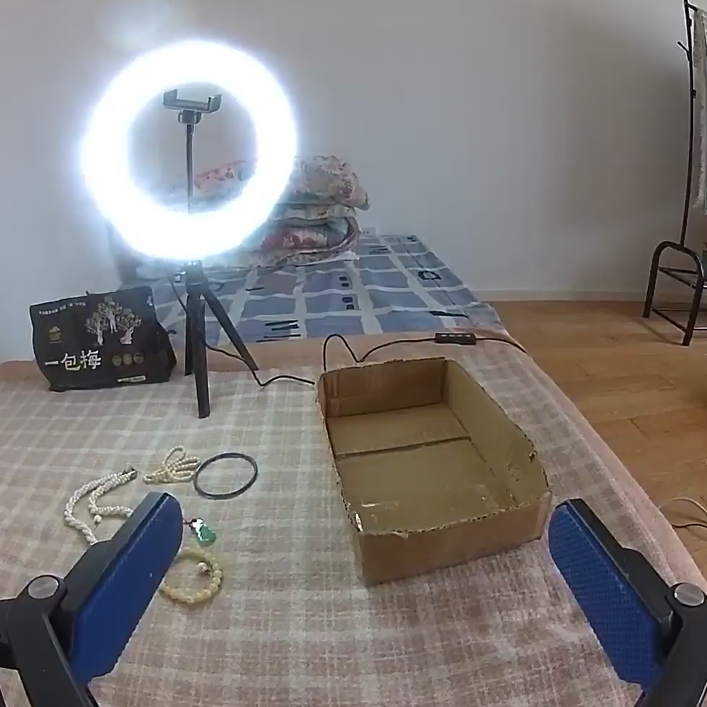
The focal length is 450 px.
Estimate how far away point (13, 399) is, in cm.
58.0
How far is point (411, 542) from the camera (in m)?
0.30
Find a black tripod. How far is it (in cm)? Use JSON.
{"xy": [192, 110], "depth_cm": 43.1}
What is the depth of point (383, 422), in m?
0.52
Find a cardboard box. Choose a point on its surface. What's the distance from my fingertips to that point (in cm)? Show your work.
Where the fingertips would meet: at (365, 488), depth ≈ 12.9 cm
Cardboard box: at (439, 481), depth ≈ 43.0 cm
Ahead = object depth − fingertip depth = 43.0 − 12.9 = 30.1 cm
Right of the fingertips ≈ 7.7 cm
Down from the fingertips ≈ 7.9 cm
Straight-line distance = √(ahead² + right² + down²) = √(30.1² + 7.7² + 7.9²) = 32.1 cm
